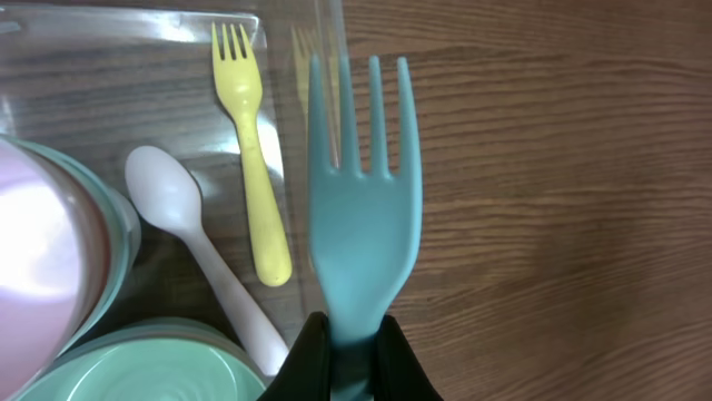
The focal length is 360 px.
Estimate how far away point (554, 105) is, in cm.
31.7
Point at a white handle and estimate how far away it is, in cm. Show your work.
Position in the image: (260, 339)
Edge pixels: (224, 310), (248, 294)
Size in the image = sqrt((248 - 224)^2 + (310 - 294)^2) = 29 px
Actual size ≈ 1.7 cm
Depth = focal length * actual size / size in the image = 360 * 1.7 / 29 = 21.1 cm
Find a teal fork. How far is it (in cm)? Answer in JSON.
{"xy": [357, 262], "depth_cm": 8.7}
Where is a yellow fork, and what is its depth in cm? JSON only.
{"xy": [236, 72], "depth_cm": 21.0}
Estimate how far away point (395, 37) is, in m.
0.260
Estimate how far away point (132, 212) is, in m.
0.200
